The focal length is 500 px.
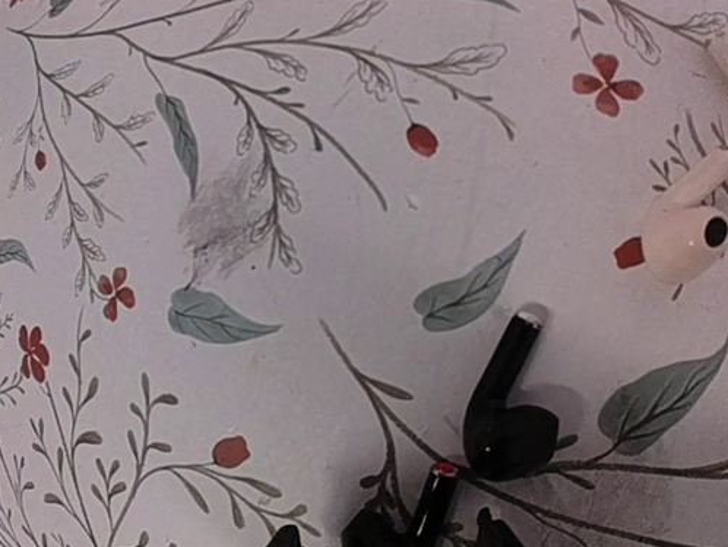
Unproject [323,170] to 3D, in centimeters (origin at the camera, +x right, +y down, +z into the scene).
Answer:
(-0.9, -2.3, 11.0)

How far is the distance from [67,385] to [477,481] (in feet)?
0.393

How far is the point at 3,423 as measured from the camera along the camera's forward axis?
5.63 inches

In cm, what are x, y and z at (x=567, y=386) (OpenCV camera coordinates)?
(4.0, 2.2, 9.1)

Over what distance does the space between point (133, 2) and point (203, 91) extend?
0.055m

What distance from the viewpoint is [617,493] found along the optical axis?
0.085 meters

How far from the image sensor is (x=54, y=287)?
13.6cm

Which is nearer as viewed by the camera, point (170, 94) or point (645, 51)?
point (645, 51)

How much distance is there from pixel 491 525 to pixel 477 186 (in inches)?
2.65

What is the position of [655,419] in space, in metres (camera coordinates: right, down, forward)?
(0.058, 0.029, 0.084)

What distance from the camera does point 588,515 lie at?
0.285ft

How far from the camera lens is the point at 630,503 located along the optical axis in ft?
0.276

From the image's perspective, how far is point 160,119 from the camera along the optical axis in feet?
0.414

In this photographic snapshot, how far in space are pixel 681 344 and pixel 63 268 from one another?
6.45 inches

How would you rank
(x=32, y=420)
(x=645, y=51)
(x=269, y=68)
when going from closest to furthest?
1. (x=645, y=51)
2. (x=269, y=68)
3. (x=32, y=420)

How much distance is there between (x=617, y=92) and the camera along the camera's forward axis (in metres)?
0.091

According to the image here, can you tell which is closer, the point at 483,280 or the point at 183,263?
the point at 483,280

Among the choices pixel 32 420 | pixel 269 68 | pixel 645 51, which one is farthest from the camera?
pixel 32 420

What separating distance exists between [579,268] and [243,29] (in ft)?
0.335

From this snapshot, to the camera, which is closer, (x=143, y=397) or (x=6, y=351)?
(x=143, y=397)

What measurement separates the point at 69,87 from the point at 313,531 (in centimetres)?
15.6

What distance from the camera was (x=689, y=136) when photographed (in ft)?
0.281

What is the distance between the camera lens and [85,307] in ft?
0.427
